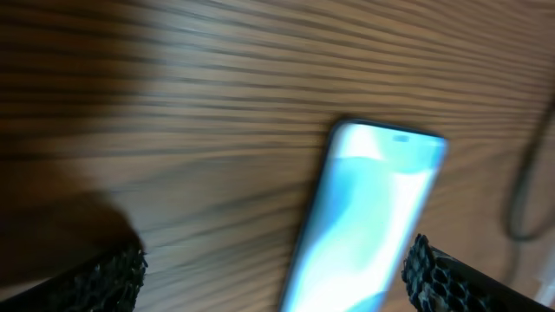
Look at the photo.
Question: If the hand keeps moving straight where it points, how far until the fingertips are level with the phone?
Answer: 4.5 cm

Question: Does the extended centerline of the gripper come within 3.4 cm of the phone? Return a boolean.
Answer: False

